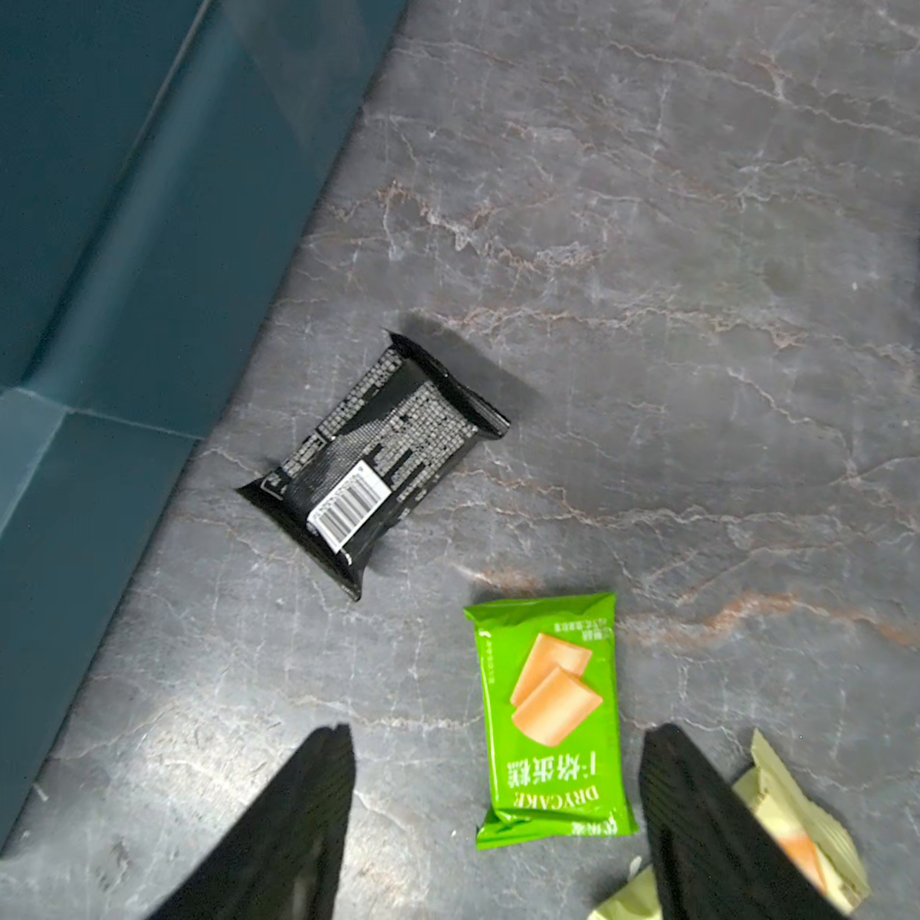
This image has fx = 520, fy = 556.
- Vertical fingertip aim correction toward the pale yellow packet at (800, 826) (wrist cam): down
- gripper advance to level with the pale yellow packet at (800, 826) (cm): 3.6
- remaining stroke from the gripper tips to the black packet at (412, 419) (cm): 9.6
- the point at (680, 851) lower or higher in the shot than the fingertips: lower
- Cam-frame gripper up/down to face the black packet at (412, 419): up
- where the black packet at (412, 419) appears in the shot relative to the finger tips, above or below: above
